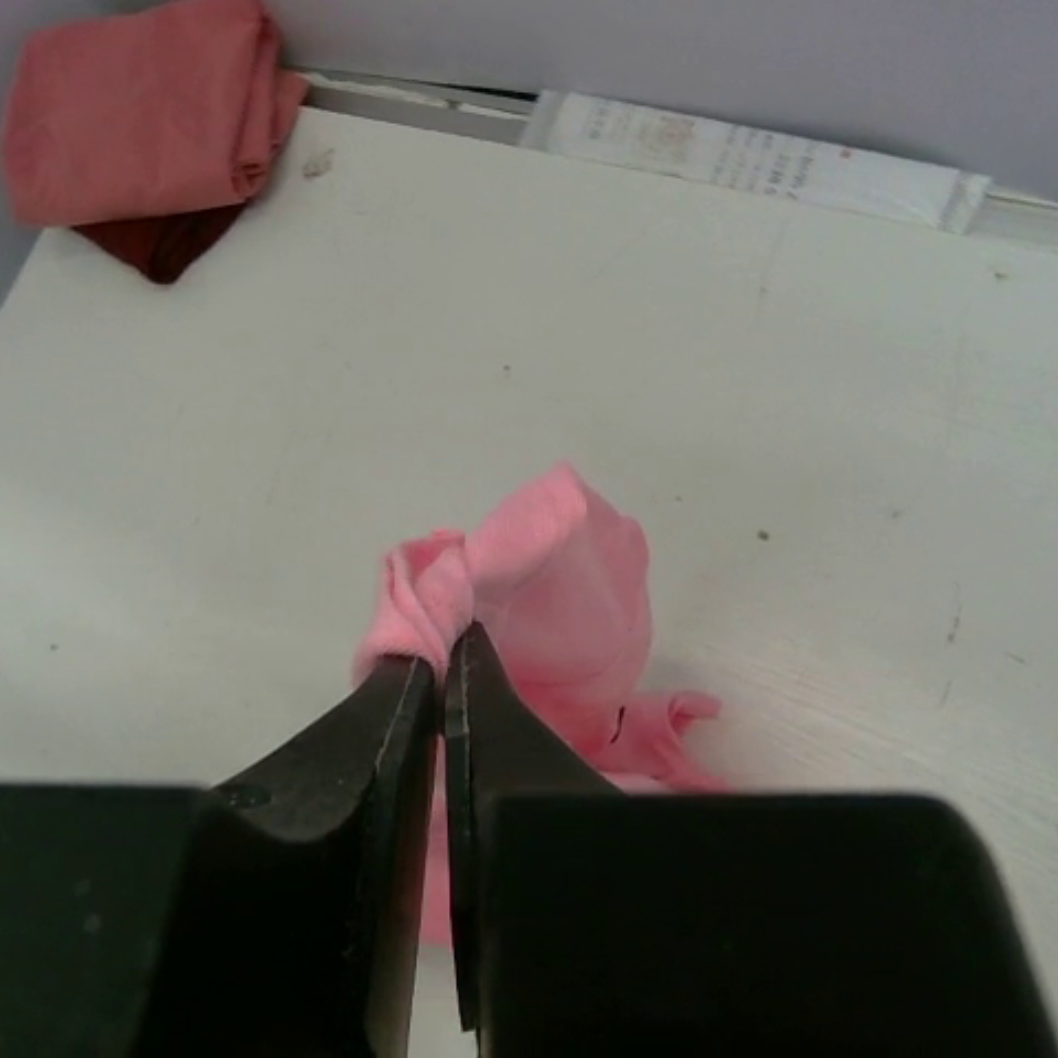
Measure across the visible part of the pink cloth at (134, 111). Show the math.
Real size ≈ 22.9 cm
Endpoints: (2, 127), (272, 96)
Size in the image = √((272 − 2)² + (127 − 96)²) = 272 px
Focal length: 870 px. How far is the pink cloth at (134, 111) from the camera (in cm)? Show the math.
Distance from the camera = focal length × real size / size in the image = 870 × 22.9 / 272 = 73.2 cm
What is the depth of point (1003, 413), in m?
0.48
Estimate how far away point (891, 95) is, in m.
0.51
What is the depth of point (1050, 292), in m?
0.49
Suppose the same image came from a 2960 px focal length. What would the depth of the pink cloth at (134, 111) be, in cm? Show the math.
Distance from the camera = focal length × real size / size in the image = 2960 × 22.9 / 272 = 249.2 cm
